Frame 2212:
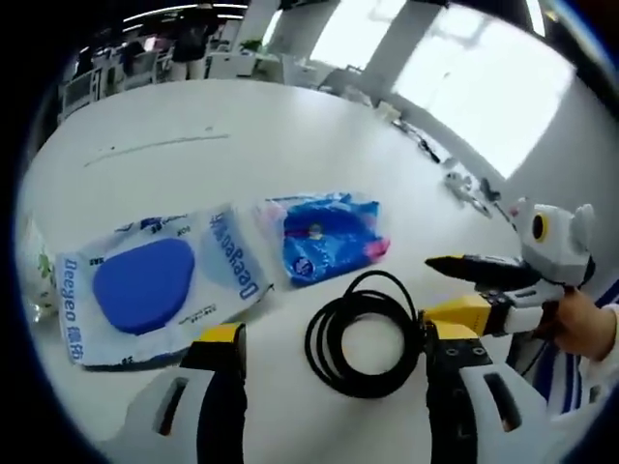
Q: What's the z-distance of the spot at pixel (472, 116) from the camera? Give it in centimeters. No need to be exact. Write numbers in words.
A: One hundred forty-four centimetres.
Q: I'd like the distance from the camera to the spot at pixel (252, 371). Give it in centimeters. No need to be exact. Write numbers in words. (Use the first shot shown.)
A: Twelve centimetres.
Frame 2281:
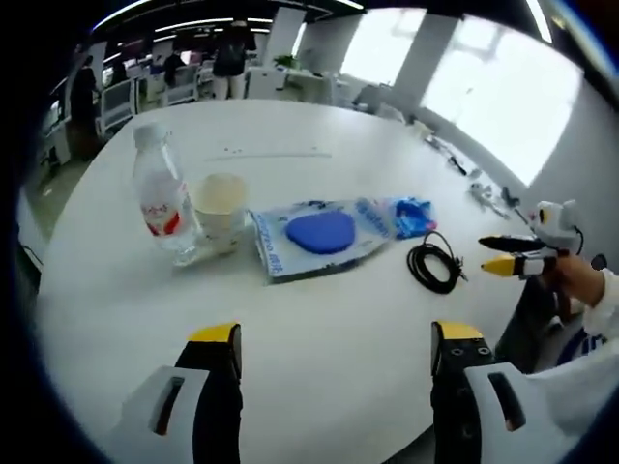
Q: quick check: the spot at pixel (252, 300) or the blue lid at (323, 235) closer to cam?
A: The spot at pixel (252, 300).
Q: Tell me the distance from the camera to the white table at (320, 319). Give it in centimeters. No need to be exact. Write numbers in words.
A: Twenty-three centimetres.
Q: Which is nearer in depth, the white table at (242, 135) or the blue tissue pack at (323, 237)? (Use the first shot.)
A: The blue tissue pack.
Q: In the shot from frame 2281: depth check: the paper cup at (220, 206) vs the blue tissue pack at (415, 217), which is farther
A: The blue tissue pack.
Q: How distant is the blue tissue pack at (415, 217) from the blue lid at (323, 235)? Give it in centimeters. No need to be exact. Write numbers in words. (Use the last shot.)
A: Twenty-two centimetres.
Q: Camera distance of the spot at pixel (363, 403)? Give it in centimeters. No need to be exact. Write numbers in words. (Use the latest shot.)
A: Seventeen centimetres.
